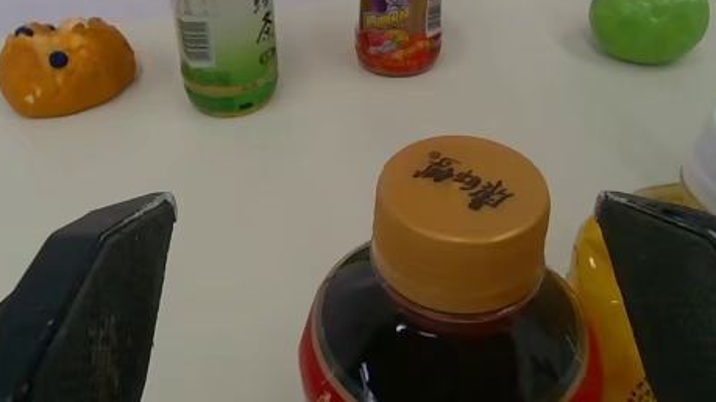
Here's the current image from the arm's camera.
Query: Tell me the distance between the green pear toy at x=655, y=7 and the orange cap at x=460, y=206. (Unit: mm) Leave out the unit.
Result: 385
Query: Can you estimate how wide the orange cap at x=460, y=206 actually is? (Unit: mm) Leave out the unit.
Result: 28
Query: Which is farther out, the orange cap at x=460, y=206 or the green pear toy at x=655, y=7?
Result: green pear toy
